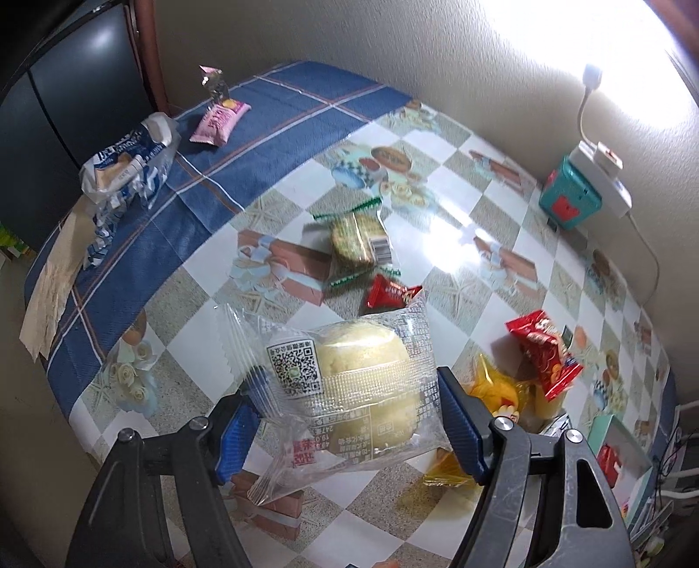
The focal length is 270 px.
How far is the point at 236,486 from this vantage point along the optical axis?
16.1 centimetres

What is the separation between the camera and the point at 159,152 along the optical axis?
8.98 inches

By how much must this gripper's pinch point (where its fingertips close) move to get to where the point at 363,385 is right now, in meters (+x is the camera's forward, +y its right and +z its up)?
(-0.037, 0.006, 0.004)

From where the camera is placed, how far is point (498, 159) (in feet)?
1.10

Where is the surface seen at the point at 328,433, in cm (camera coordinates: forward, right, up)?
(9.0, -0.7, -4.9)

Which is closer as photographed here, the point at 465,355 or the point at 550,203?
the point at 465,355

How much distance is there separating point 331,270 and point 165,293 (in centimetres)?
15.7

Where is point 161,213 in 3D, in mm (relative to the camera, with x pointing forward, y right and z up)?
(235, -207, 97)

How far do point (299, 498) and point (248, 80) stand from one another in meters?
0.62

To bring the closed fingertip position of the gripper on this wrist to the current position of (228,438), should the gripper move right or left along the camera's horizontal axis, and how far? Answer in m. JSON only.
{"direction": "left", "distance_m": 0.038}

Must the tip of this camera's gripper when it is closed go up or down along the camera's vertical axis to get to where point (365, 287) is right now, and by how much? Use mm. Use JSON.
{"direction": "up", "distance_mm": 46}

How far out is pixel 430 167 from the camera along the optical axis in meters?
0.30

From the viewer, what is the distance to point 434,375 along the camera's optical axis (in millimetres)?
104

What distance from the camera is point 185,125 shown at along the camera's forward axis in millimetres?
294

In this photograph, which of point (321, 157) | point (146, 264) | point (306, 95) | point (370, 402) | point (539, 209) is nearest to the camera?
point (370, 402)

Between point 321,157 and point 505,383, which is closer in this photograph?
point 505,383

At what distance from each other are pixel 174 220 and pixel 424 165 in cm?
30.3

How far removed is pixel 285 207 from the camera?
253mm

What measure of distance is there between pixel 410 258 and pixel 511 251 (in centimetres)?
13.5

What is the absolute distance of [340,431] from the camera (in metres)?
0.09

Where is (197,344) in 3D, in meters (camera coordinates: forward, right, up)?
(0.197, -0.126, -0.037)

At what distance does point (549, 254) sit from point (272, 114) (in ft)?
1.43

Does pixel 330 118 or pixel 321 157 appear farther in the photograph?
pixel 330 118

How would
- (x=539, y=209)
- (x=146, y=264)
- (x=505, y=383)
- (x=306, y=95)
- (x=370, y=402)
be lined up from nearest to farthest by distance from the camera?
(x=370, y=402)
(x=505, y=383)
(x=146, y=264)
(x=539, y=209)
(x=306, y=95)

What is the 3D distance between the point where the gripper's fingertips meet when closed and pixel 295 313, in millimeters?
100

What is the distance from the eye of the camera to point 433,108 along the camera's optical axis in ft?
1.21

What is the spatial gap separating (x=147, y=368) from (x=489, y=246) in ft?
1.20
